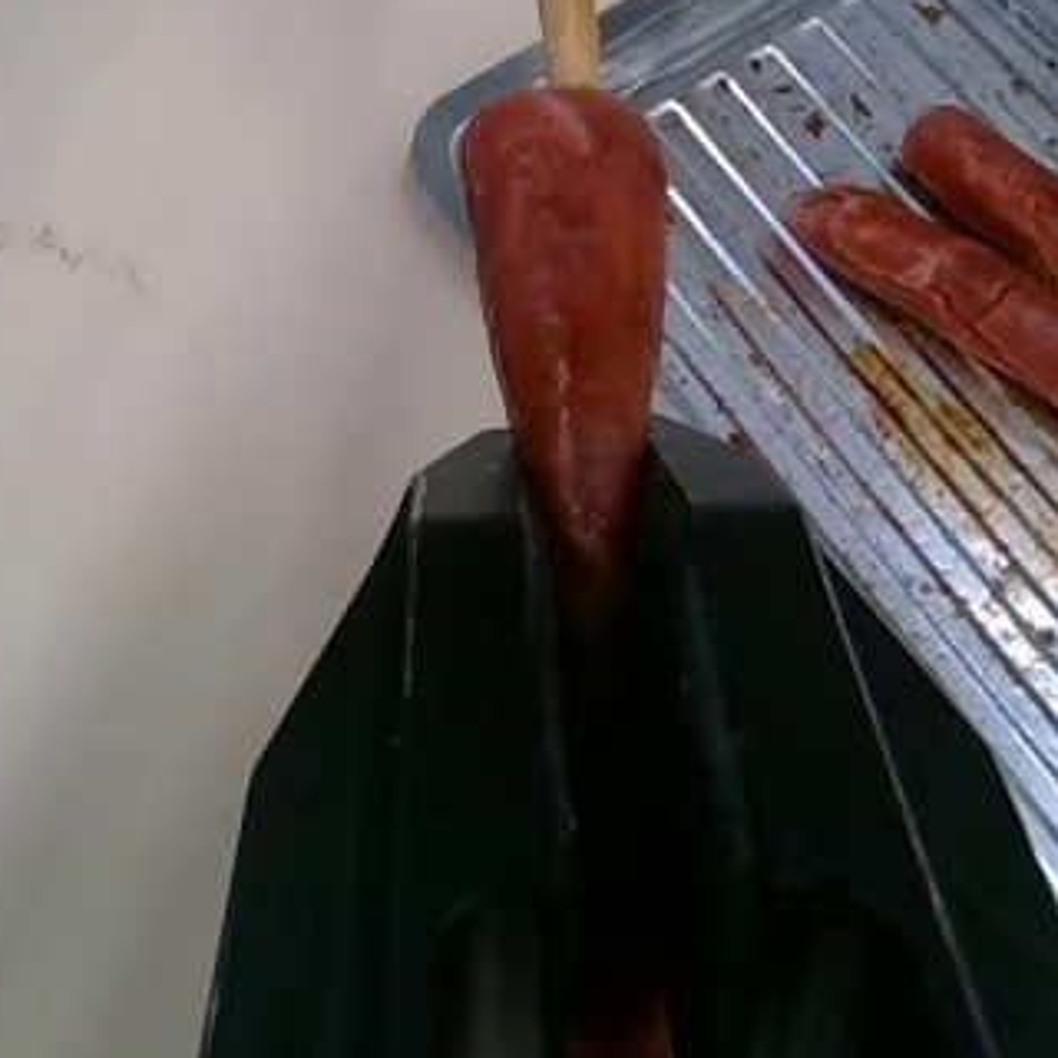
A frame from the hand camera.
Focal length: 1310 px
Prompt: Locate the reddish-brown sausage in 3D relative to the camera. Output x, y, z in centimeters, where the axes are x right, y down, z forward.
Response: [0.4, -1.3, 9.3]

